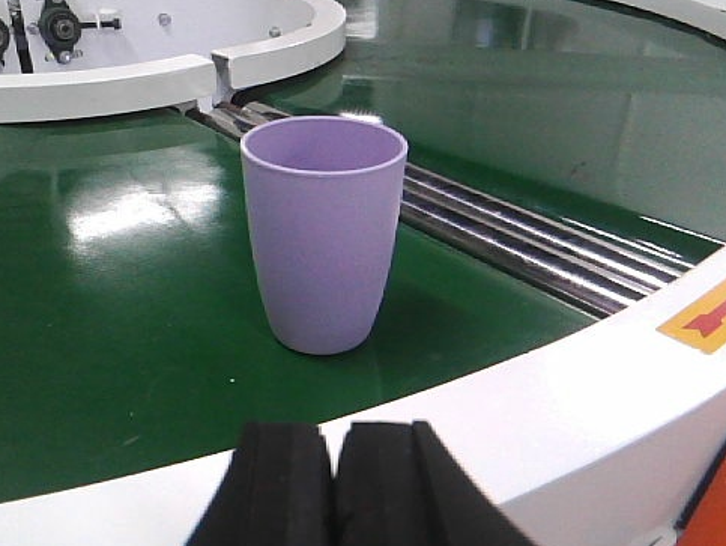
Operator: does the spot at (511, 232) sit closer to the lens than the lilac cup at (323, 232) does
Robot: No.
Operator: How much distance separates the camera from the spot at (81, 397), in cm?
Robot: 33.9
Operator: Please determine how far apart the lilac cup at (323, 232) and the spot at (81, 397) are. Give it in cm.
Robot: 13.6
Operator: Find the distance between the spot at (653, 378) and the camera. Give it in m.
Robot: 0.304
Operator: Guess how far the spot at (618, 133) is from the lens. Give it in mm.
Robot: 680
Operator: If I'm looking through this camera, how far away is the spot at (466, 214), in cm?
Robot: 53.0
